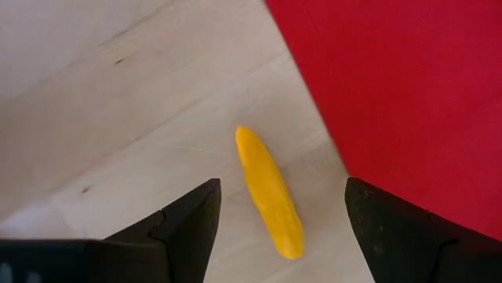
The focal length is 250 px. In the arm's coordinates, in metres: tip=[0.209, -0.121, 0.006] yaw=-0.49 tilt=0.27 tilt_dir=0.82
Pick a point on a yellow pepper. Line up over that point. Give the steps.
Yellow pepper: at (269, 191)
Going straight down, the gripper lands at: (276, 188)
Gap right in the image: about -0.004 m
Gap up in the image: about -0.001 m
Image right, in the arm's axes = (cos(yaw), sin(yaw)) = (cos(-0.49), sin(-0.49)) = (0.882, -0.471)
Image up, in the arm's axes = (-sin(yaw), cos(yaw)) = (0.471, 0.882)
Move = gap right * image right + gap up * image up = -0.004 * (0.882, -0.471) + (-0.001) * (0.471, 0.882) = (-0.004, 0.001) m
New position = tip + move = (0.209, -0.121) + (-0.004, 0.001) = (0.205, -0.120) m
Distance to move = sqrt((-0.004)^2 + 0.001^2) = 0.004 m
Lined up already (within 0.02 m)? 0.004 < 0.02, so yes
